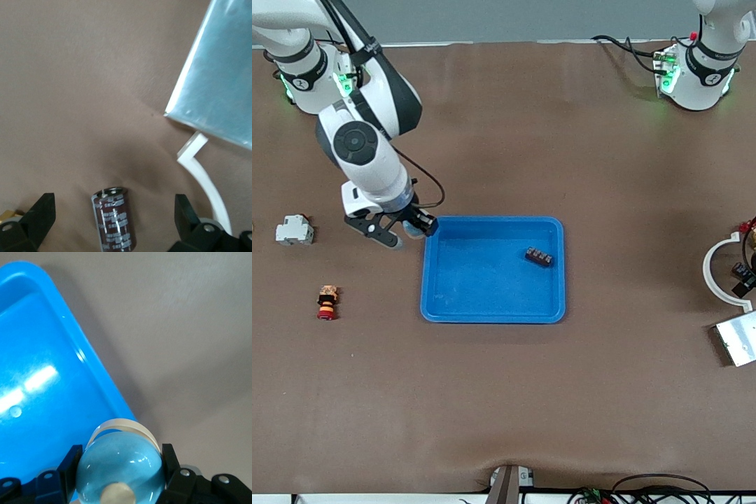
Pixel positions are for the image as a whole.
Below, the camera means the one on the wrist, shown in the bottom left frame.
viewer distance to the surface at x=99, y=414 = 26.0cm
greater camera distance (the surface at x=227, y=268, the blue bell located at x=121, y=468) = the surface at x=227, y=268
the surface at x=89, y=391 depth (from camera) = 25.6cm
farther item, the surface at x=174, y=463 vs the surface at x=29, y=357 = the surface at x=29, y=357
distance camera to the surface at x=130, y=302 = 23.8cm
